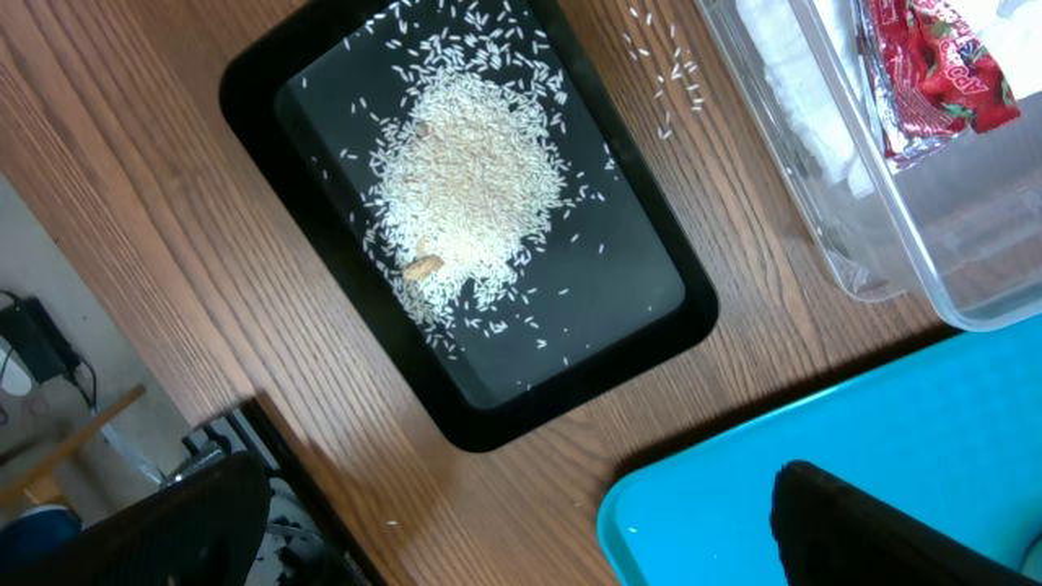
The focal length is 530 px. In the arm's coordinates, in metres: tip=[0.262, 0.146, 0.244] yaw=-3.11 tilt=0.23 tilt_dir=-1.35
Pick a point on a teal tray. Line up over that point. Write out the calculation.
Teal tray: at (923, 430)
Where the gripper would land: (538, 257)
Error right in the image ≈ 0.261 m
Error up in the image ≈ -0.112 m
Image right, in the arm's axes = (cos(yaw), sin(yaw)) = (cos(-3.11), sin(-3.11)) = (-1.000, -0.032)
Image up, in the arm's axes = (-sin(yaw), cos(yaw)) = (0.032, -1.000)
Move = error right × image right + error up × image up = 0.261 × (-1.000, -0.032) + (-0.112) × (0.032, -1.000) = (-0.265, 0.104) m
Goal = tip + move = (0.262, 0.146) + (-0.265, 0.104) = (-0.003, 0.250) m
Distance to move = √((-0.265)² + 0.104²) = 0.285 m
Lined up already (within 0.02 m)? 0.285 ≥ 0.02, so no
